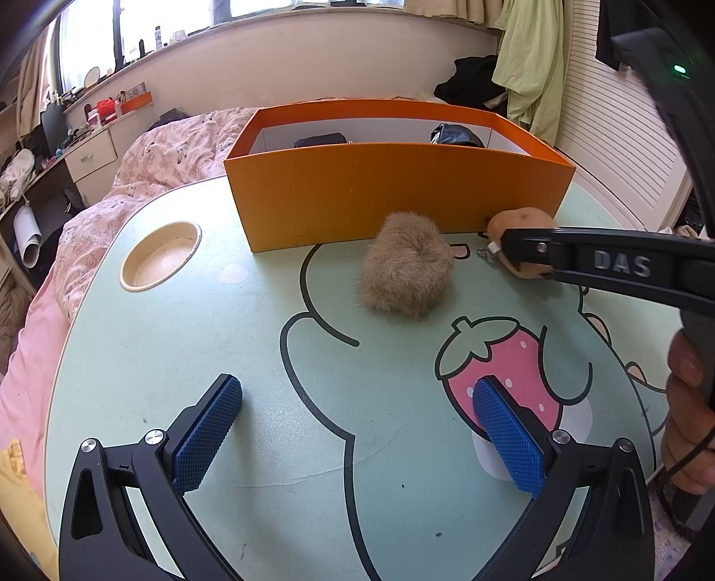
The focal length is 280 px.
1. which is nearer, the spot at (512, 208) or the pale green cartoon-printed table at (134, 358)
pale green cartoon-printed table at (134, 358)
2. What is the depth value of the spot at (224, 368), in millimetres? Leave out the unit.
117
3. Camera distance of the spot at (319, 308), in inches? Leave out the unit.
6
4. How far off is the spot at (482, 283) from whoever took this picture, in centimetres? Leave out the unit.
16
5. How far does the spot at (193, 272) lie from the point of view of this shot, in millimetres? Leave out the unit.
158
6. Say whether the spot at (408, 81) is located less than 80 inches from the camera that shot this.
Yes
